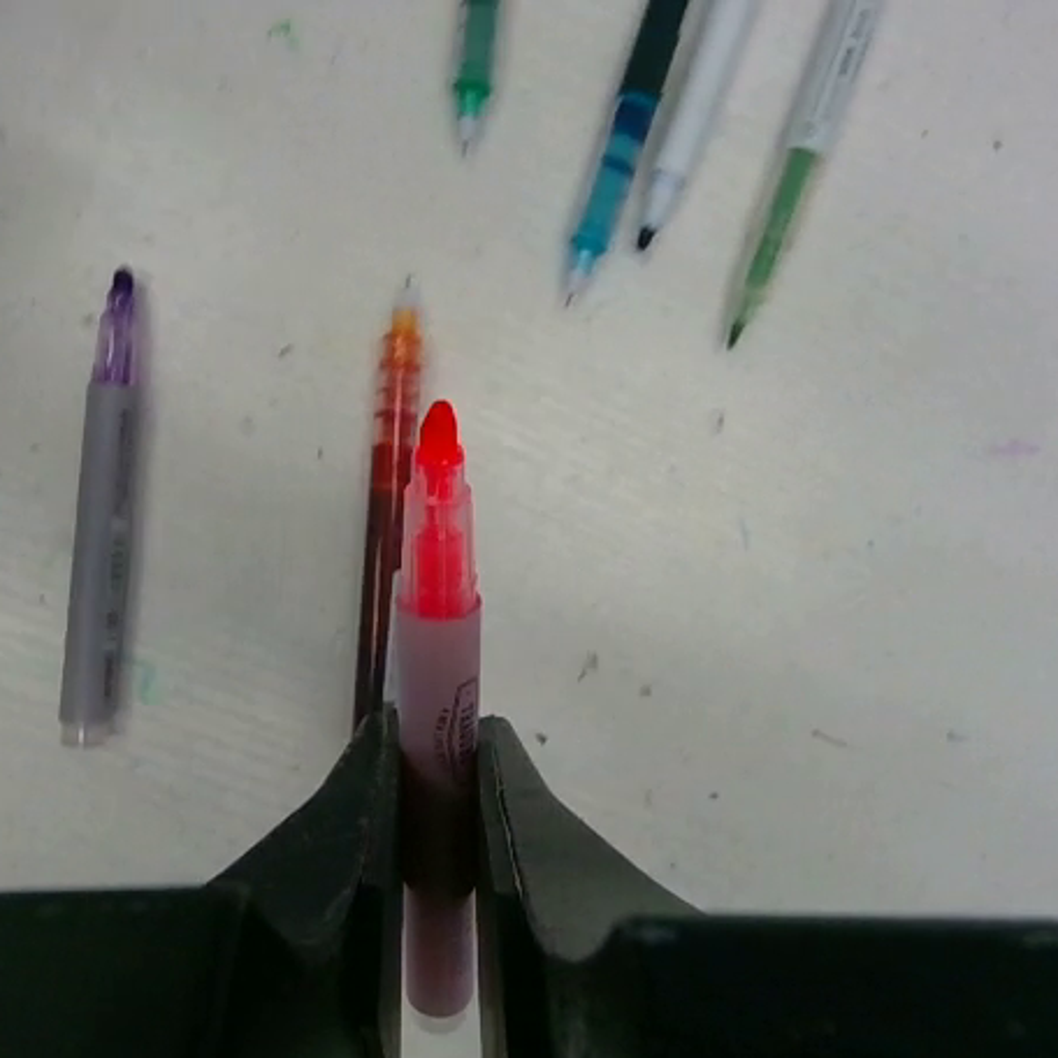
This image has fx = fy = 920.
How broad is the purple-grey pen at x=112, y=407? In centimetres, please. 1.2 cm
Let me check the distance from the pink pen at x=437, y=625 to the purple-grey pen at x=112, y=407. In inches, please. 4.2 in
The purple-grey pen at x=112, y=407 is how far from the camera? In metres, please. 0.195 m
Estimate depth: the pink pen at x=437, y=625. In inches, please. 4.9 in
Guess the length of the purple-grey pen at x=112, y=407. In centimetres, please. 10.6 cm
